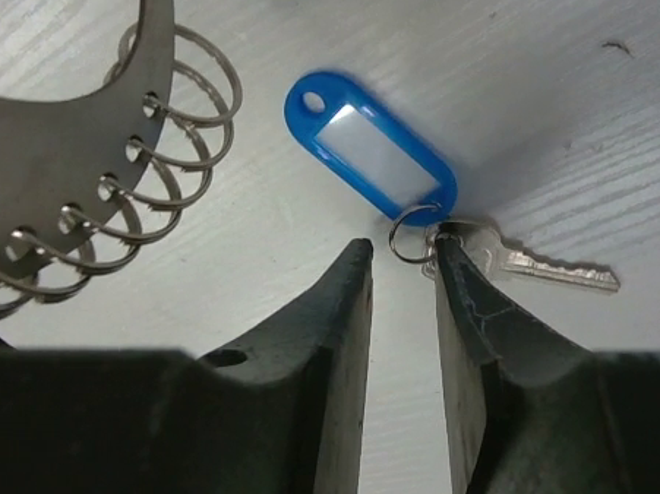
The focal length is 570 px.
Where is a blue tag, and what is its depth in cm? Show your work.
Position in the image: (334, 117)
Opposite edges: (294, 84), (448, 215)
Apparent size = √((448 − 294)² + (215 − 84)²) = 202 px
Actual size ≈ 4.9 cm
Depth = focal length × actual size / apparent size = 570 × 4.9 / 202 = 13.8 cm
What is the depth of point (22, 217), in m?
0.068
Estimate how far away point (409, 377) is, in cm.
18.8
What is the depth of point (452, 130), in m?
0.132
